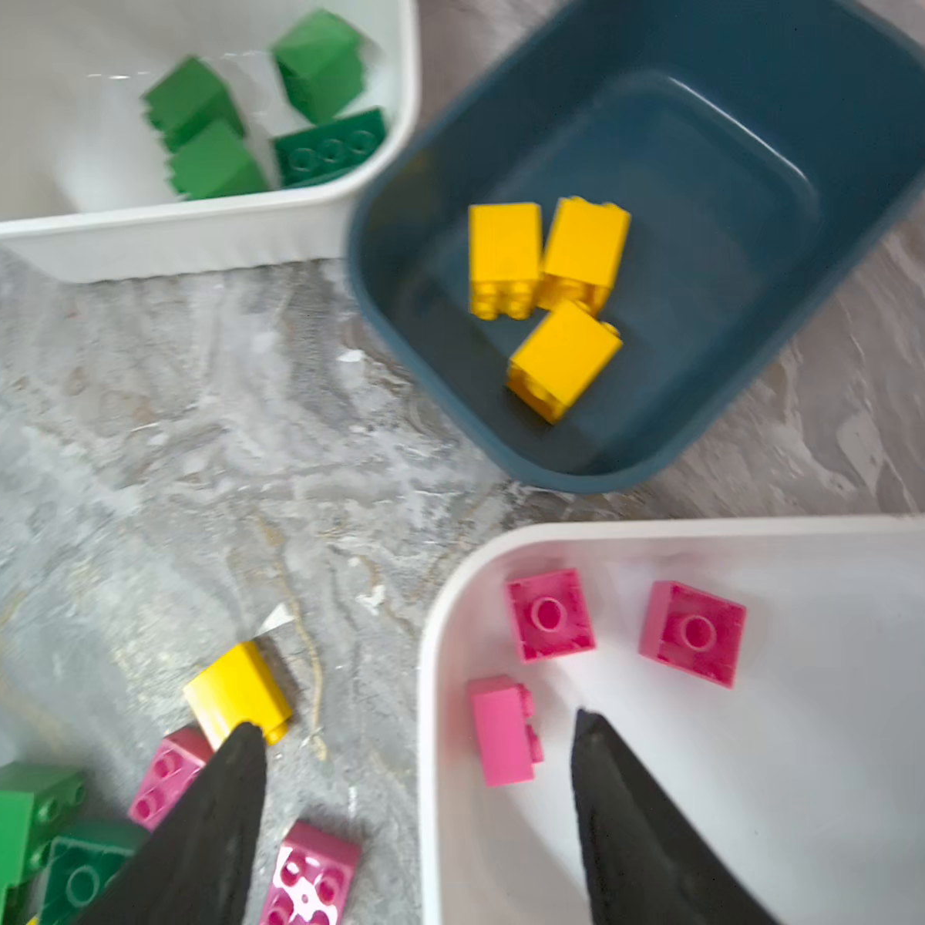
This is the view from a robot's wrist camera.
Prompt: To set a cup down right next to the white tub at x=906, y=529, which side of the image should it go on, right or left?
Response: right

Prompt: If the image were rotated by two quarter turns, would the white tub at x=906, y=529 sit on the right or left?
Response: left

